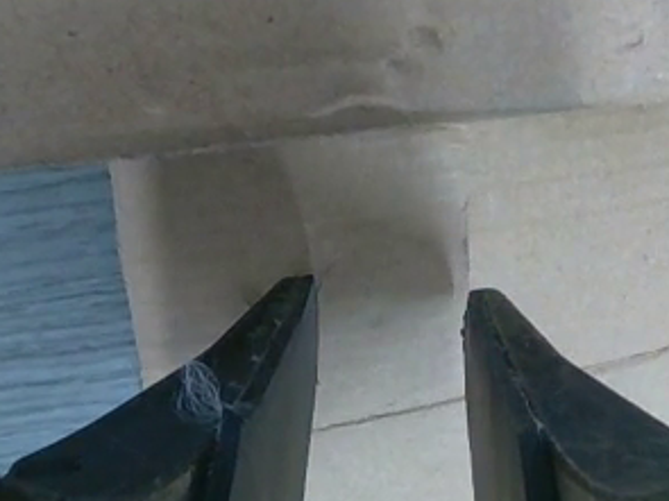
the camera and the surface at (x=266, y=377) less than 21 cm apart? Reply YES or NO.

YES

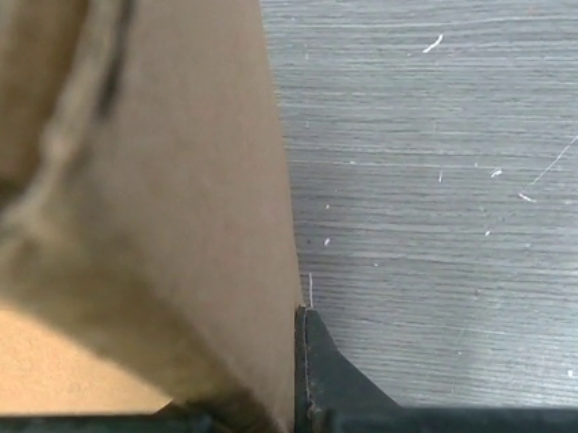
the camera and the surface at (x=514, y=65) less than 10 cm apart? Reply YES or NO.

NO

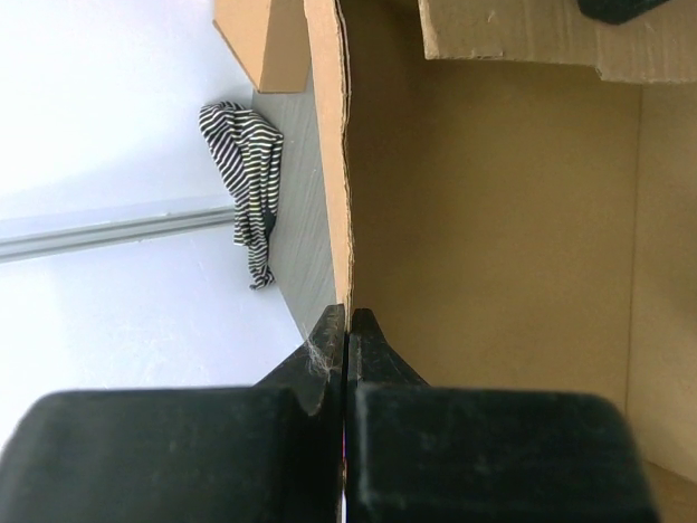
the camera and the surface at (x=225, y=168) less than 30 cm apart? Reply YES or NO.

NO

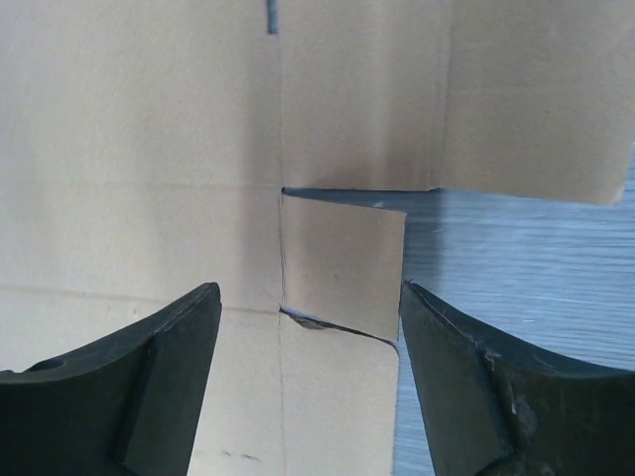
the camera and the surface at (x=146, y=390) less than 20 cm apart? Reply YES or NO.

YES

